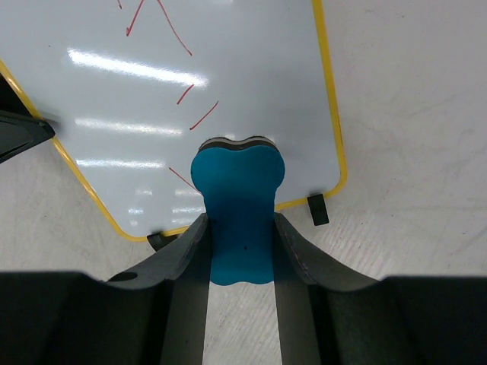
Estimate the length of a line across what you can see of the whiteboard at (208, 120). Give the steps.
Real span ≈ 21.4 cm
Opposite edges: (55, 120), (337, 120)
Apparent span = 337 − 55 = 282 px
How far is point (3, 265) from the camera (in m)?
0.344
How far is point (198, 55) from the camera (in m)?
0.200
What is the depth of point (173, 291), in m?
0.063
